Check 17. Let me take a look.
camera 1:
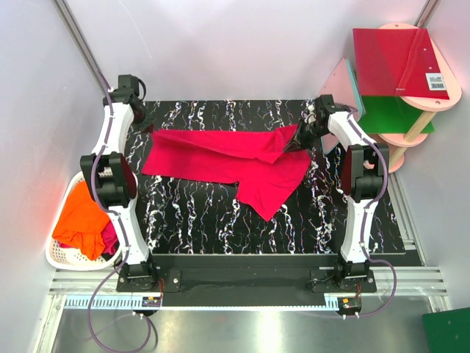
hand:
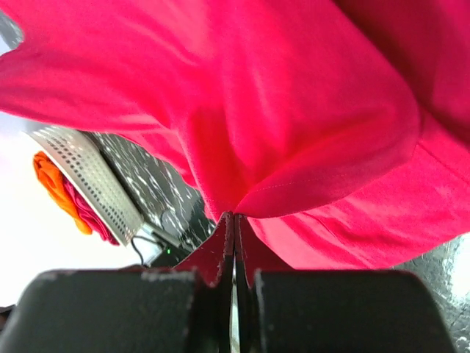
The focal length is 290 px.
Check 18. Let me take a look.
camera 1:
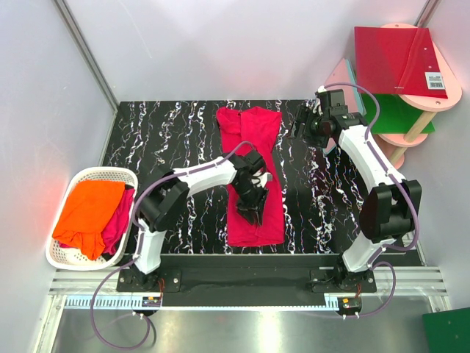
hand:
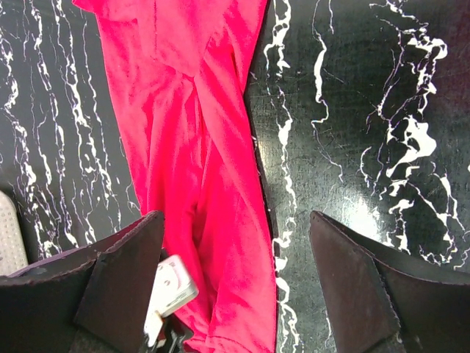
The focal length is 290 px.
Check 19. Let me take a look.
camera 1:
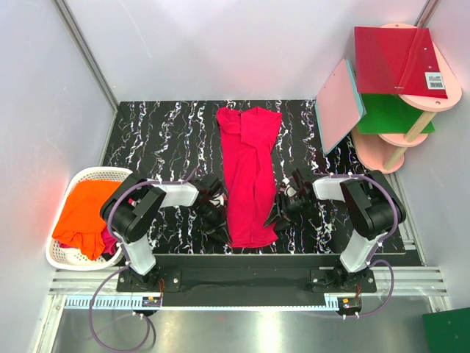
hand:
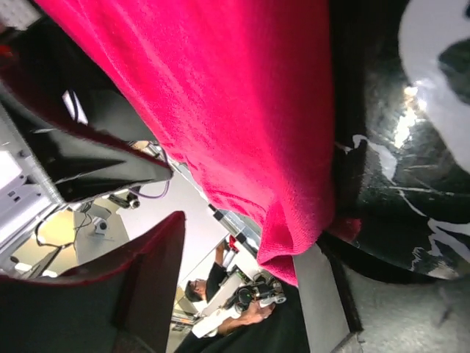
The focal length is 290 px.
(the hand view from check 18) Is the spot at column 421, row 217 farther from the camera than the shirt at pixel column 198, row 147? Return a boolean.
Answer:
false
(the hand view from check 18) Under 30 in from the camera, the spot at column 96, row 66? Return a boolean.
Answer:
true
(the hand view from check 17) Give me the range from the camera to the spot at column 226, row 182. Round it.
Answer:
Depth: 9 in.
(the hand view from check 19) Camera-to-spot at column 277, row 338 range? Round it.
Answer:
Looks like 37 in.
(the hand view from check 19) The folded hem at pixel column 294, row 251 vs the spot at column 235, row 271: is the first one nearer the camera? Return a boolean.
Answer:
true
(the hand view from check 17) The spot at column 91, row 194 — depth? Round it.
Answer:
Roughly 24 in.
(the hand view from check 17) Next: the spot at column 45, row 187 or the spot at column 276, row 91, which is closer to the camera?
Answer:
Pretty sure it's the spot at column 276, row 91.
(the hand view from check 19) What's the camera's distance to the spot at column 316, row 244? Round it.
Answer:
About 4 in.
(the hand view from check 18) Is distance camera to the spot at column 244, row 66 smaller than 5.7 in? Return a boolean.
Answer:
false
